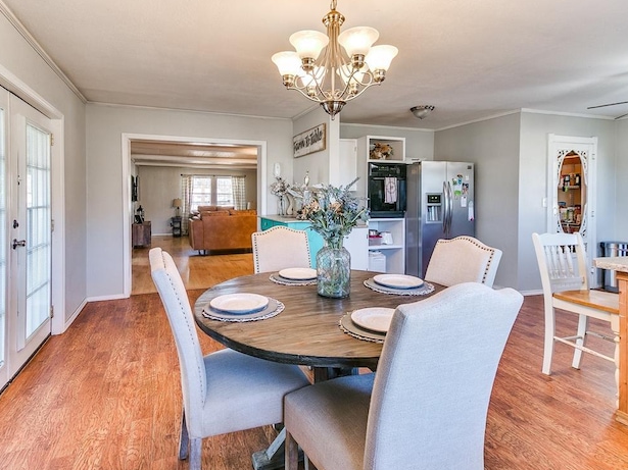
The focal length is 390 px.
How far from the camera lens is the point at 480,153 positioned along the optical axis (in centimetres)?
527

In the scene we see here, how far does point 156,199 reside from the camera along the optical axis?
12.3 meters

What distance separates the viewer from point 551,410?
214cm

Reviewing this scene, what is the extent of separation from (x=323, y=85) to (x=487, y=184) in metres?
2.80

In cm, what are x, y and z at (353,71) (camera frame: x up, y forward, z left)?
(88, 211, -22)

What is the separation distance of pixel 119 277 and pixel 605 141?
645cm

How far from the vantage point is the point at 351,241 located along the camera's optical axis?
4.31m

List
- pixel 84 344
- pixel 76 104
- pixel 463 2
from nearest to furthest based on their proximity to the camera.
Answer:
pixel 463 2 → pixel 84 344 → pixel 76 104

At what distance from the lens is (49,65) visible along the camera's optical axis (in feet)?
10.0

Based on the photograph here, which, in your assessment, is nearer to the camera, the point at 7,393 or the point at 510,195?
the point at 7,393

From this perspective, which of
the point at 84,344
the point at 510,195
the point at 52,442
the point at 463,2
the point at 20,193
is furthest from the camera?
the point at 510,195

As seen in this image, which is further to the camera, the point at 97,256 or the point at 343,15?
the point at 97,256

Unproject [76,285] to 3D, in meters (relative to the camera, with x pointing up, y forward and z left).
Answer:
(-0.52, 3.92, 2.41)

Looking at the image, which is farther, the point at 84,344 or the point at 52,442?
the point at 84,344

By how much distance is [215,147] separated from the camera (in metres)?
8.17

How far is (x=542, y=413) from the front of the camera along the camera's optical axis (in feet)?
6.91

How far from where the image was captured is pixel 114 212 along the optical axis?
4.53m

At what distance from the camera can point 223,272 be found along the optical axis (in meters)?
6.32

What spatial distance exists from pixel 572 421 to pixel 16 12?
3.88m

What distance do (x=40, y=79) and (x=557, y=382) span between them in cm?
413

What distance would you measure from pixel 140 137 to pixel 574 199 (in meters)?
5.56

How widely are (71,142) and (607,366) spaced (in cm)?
483

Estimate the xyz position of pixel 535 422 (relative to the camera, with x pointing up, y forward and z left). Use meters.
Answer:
(-0.97, 2.02, -1.15)
